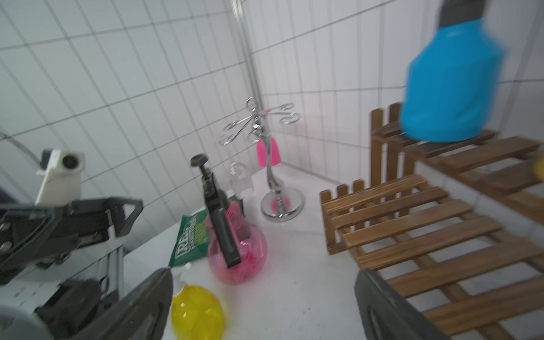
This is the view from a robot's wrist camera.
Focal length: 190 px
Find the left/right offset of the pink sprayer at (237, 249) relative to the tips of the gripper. Looks like 5.1 centimeters left.
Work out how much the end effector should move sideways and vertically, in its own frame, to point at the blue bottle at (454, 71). It's 21.7 centimeters right and 8.6 centimeters up in the gripper's frame.
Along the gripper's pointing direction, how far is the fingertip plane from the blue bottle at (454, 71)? Around 18.1 centimeters to go.
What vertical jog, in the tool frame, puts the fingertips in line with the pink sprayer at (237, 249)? Shift 18.2 centimeters down.
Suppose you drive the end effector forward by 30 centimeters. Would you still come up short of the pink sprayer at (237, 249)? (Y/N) N
